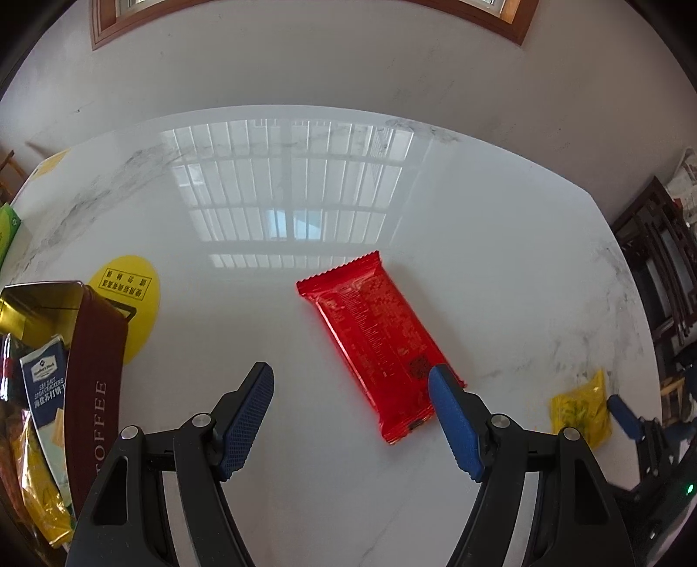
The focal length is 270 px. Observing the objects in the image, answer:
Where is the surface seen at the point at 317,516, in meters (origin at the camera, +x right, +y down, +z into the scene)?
(-0.018, 0.123, 0.111)

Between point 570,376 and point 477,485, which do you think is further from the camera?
point 570,376

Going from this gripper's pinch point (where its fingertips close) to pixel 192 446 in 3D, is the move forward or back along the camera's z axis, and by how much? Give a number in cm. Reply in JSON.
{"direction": "back", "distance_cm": 7.5}

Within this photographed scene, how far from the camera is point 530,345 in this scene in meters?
0.18

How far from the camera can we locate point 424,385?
0.14 meters

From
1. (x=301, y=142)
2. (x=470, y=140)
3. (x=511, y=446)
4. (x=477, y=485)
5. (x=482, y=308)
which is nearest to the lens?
(x=511, y=446)

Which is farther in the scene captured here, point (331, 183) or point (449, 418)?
point (331, 183)

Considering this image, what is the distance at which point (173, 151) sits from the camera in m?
0.23

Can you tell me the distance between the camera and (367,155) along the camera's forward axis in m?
0.26

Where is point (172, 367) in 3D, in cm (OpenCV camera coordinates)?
(-11.1, 4.6, 13.7)

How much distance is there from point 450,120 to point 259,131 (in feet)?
2.86

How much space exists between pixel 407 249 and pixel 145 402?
0.713 feet

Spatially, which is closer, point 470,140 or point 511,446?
point 511,446

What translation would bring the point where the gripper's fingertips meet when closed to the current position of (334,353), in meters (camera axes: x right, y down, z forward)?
(-0.009, 0.001, 0.027)

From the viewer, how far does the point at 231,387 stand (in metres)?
0.14

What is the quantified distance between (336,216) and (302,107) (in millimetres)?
221

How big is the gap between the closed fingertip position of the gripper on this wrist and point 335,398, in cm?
3.0

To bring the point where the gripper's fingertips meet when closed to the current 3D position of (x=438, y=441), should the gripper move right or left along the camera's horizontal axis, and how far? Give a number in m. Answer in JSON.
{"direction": "right", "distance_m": 0.054}

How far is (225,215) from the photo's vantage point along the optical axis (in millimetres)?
196

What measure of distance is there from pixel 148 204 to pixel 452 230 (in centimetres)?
28.8

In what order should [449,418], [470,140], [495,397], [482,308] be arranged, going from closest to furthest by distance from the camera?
1. [449,418]
2. [495,397]
3. [482,308]
4. [470,140]

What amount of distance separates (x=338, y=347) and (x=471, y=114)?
1058 mm

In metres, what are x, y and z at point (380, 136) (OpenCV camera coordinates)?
(0.038, -0.191, 0.282)

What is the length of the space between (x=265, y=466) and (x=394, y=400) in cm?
8.2

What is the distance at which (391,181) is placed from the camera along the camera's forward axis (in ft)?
0.79

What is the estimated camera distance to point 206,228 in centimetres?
18.8

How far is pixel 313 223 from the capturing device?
0.664ft
